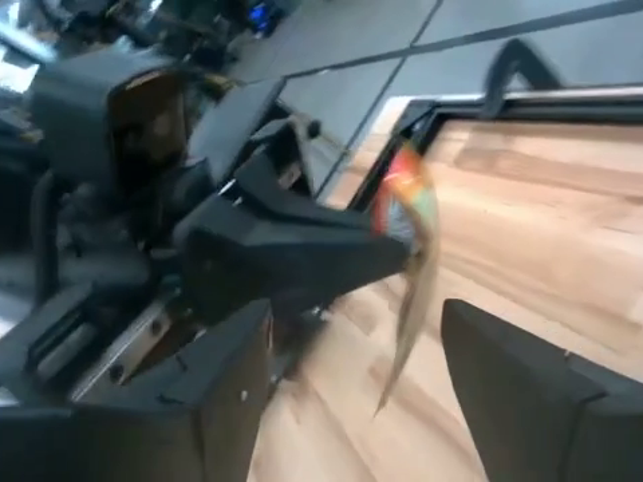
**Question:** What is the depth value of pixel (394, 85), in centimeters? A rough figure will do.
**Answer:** 267 centimeters

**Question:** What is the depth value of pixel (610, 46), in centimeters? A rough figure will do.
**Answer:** 152 centimeters

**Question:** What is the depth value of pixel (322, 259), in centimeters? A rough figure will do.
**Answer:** 16 centimeters

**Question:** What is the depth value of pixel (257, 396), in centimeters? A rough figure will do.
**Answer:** 9 centimeters

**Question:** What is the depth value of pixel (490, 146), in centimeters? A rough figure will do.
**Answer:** 50 centimeters

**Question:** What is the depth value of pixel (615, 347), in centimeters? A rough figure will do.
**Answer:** 30 centimeters

